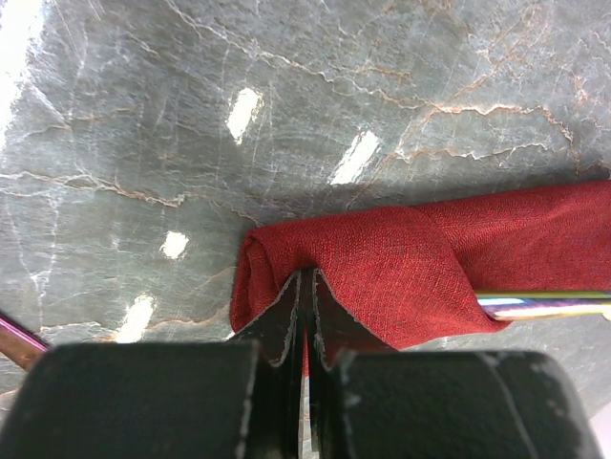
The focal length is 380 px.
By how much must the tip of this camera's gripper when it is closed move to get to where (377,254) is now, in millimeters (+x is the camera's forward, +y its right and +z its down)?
(5, 29, -9)

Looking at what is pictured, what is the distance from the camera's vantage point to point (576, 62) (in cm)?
16.9

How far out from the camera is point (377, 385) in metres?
0.032

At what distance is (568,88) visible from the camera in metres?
0.176

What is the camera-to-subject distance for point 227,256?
150 mm

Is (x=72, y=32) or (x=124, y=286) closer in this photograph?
(x=72, y=32)

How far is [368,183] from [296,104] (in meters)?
0.049

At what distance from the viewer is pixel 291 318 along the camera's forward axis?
0.095 m

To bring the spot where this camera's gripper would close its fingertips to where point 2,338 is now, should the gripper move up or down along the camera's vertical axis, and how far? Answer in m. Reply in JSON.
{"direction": "down", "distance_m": 0.019}

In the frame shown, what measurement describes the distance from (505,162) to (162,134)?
161mm

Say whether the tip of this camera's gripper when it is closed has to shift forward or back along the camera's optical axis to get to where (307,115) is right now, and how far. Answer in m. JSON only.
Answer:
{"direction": "back", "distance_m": 0.018}

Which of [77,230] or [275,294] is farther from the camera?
[275,294]

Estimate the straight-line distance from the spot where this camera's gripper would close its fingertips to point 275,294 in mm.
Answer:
14

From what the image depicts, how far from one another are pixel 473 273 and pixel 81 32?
18.8 cm

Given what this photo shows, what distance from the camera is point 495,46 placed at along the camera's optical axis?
0.146 meters

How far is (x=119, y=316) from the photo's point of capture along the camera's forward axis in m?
0.146

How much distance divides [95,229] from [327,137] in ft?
0.282

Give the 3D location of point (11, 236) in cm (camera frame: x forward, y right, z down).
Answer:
(11.4, -9.2, 0.2)

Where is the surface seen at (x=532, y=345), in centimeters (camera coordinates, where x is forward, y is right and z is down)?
(35.1, 21.0, 10.8)

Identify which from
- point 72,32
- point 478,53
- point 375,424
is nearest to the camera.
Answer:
point 375,424

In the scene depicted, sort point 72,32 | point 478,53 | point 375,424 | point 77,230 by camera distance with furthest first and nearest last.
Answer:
point 478,53 → point 77,230 → point 72,32 → point 375,424

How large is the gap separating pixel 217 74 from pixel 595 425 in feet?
3.093

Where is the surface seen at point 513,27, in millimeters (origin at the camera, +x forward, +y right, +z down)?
(145, 79, -80)

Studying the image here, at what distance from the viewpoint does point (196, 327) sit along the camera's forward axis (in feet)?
0.541

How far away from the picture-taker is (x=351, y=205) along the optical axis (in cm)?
16.2

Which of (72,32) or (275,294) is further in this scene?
(275,294)

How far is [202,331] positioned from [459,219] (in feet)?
0.418
